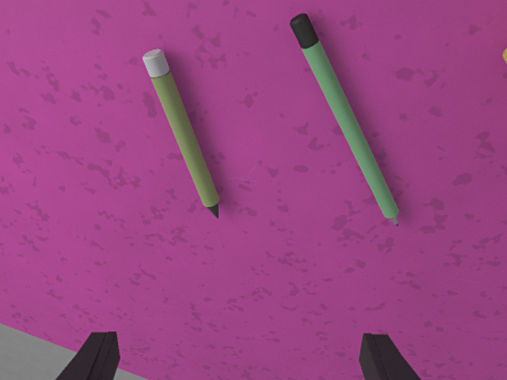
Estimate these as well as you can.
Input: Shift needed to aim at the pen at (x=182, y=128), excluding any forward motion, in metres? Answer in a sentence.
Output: For the TCP to aim directly at the pen at (x=182, y=128), the required in-plane correction is 0.032 m left and 0.013 m up.
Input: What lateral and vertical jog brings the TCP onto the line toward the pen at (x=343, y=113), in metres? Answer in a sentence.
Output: Depth aside, aligning with the pen at (x=343, y=113) needs a move of 0.051 m right and 0.026 m up.
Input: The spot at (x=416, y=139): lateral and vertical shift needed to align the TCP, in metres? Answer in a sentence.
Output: Before approaching the spot at (x=416, y=139), the arm must first move 0.091 m right and 0.011 m up.
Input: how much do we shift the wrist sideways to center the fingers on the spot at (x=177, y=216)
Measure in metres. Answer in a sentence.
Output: Seen from the wrist camera, the spot at (x=177, y=216) is offset from the fingertips by 0.043 m left.
